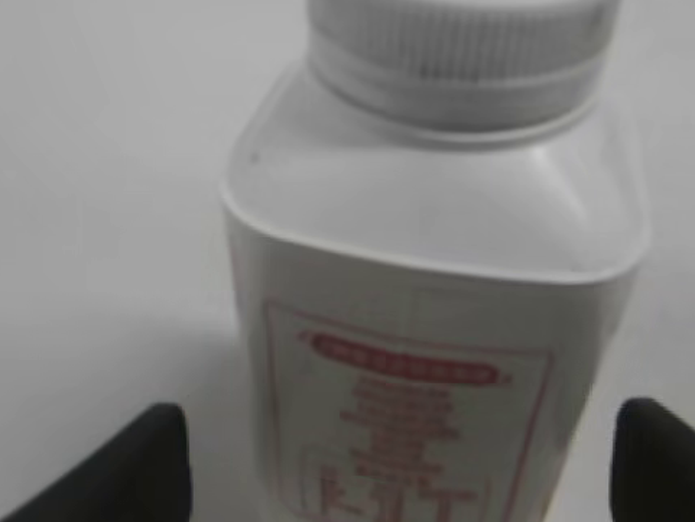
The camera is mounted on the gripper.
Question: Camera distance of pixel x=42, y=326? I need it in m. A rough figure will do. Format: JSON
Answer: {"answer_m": 0.19}

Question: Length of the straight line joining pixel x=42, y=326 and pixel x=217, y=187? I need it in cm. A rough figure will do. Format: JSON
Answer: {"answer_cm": 7}

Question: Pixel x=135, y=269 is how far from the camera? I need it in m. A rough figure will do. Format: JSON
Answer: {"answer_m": 0.21}

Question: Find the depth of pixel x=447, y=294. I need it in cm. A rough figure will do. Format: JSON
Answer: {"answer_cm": 9}

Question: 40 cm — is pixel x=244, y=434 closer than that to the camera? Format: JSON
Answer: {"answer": true}

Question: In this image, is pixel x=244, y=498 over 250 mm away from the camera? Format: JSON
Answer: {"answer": false}

